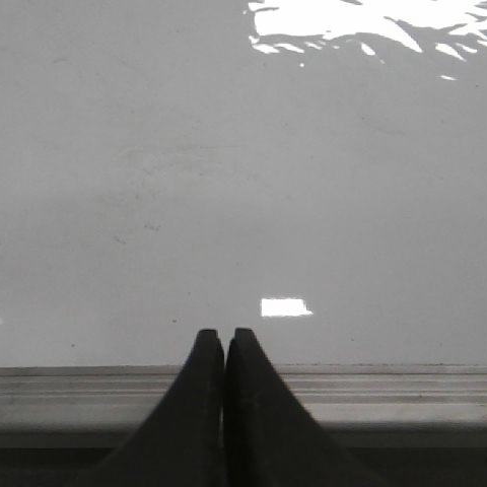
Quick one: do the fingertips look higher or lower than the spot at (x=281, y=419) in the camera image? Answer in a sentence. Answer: In the camera image, the fingertips appear higher than the spot at (x=281, y=419).
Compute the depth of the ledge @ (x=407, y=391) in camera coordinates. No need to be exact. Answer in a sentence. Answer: Its depth is about 171 mm.
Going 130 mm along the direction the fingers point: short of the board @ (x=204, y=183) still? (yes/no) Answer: No
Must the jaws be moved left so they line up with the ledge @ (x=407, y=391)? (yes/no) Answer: No
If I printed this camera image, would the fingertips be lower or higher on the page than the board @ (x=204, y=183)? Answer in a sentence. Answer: In the camera image, the fingertips appear lower than the board @ (x=204, y=183).
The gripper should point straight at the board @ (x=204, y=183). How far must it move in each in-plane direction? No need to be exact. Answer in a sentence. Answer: Move 6 mm left and 22 mm up.
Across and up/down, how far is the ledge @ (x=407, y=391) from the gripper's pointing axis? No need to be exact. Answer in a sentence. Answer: You'd move 63 mm right and 41 mm down.
